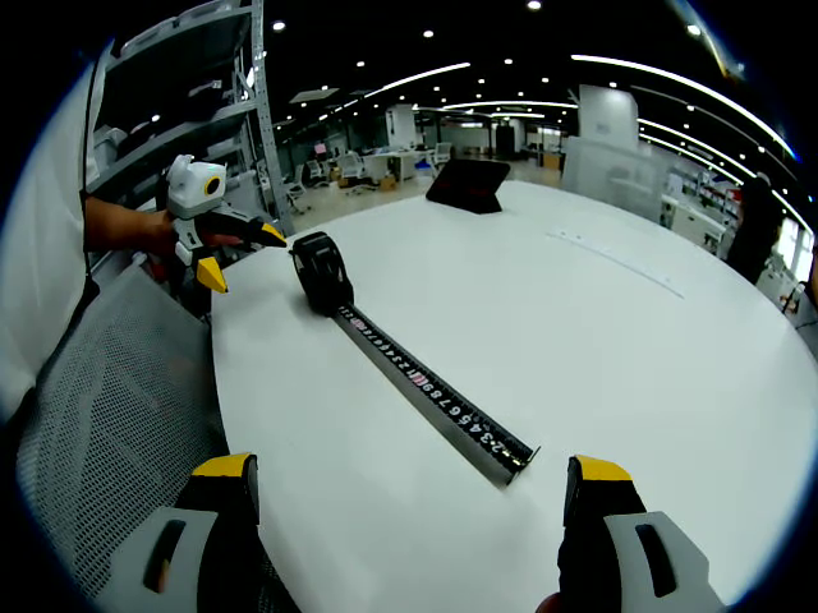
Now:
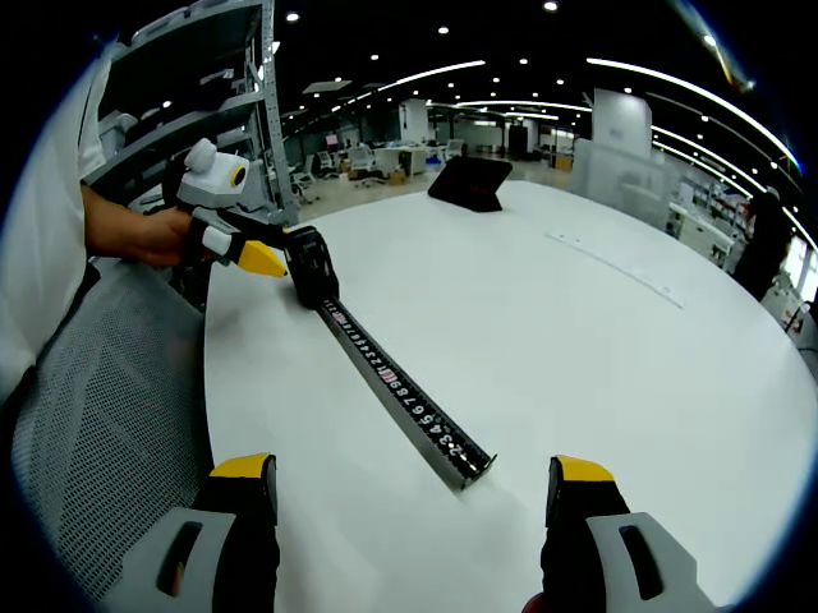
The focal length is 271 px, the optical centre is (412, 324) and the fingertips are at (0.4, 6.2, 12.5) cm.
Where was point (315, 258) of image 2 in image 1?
[328, 263]
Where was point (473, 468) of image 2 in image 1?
[516, 462]
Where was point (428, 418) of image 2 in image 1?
[466, 418]
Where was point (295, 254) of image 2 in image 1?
[308, 261]
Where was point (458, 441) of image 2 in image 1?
[498, 438]
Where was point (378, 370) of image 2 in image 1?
[408, 374]
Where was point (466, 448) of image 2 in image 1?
[507, 444]
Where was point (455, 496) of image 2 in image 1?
[499, 490]
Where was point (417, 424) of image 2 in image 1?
[456, 425]
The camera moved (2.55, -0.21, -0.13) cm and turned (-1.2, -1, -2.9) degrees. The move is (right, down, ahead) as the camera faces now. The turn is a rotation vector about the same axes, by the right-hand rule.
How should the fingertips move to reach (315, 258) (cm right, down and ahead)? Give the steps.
In image 1: (328, 263)
Lens distortion: too large to triangulate
Estimated depth: about 28.7 cm
Right of the camera: about -11.1 cm
Down from the camera: about -7.4 cm
From the fingertips = (right, down, depth) - fingertips = (-11.1, -7.4, 28.7) - (0.4, 6.2, 12.5) = (-11.5, -13.6, 16.2) cm
If I closed now, would that point be between the fingertips? no
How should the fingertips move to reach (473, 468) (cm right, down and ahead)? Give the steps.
In image 1: (516, 462)
Lens distortion: too large to triangulate
Estimated depth: about 14.5 cm
Right of the camera: about 3.7 cm
Down from the camera: about 8.7 cm
From the fingertips = (right, down, depth) - fingertips = (3.7, 8.7, 14.5) - (0.4, 6.2, 12.5) = (3.3, 2.5, 2.0) cm
If I closed now, would that point be between the fingertips? no
